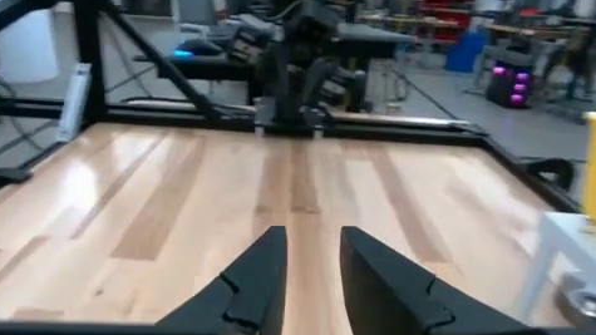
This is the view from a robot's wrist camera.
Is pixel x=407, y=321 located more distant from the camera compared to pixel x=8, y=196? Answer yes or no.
No
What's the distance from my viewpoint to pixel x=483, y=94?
4.9 metres
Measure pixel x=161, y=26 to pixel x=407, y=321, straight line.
5.0 metres
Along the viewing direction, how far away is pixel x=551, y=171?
0.6 metres
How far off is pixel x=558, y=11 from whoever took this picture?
4.4 metres
